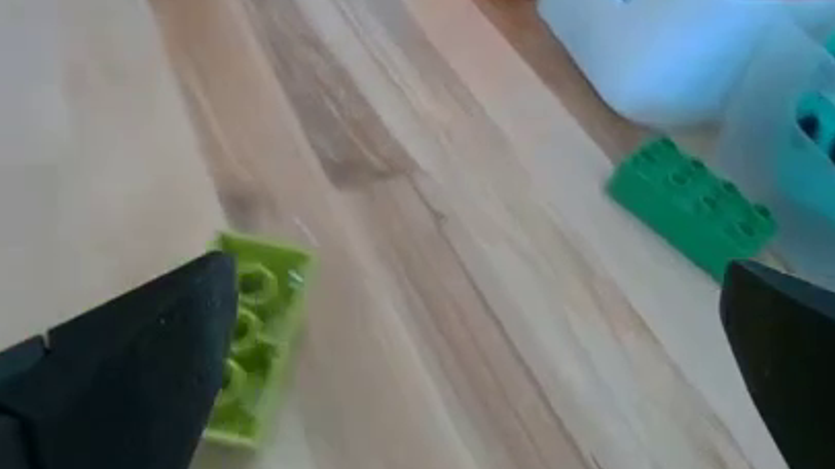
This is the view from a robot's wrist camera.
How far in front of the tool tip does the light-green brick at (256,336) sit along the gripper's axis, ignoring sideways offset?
around 6.5 cm
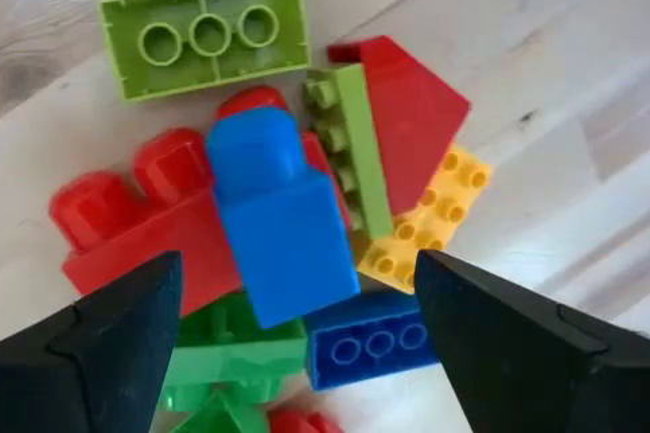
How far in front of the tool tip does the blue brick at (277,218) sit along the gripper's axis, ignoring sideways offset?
around 1.5 cm
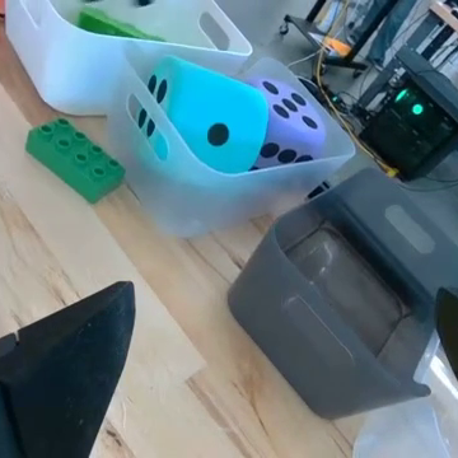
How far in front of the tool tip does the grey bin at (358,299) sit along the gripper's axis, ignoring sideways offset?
around 24.3 cm
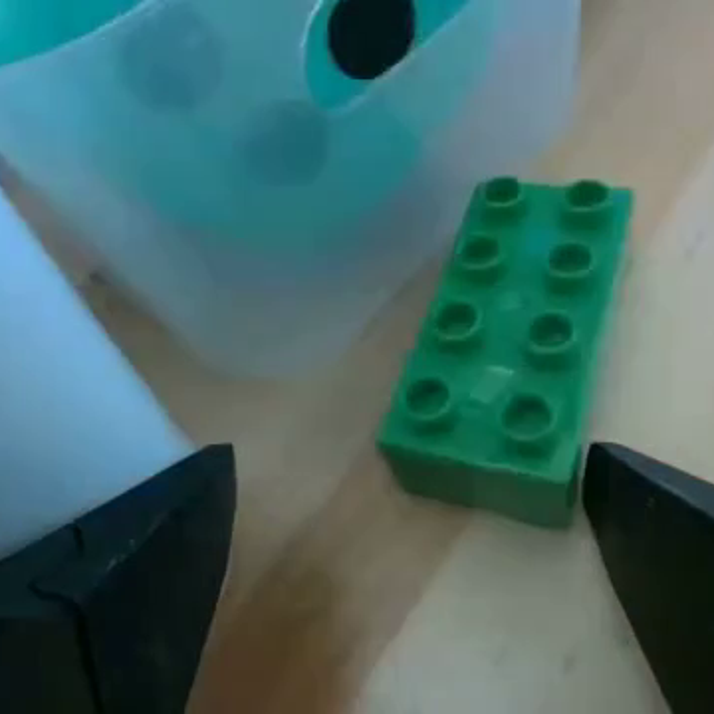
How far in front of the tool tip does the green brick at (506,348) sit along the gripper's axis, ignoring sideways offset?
around 0.8 cm
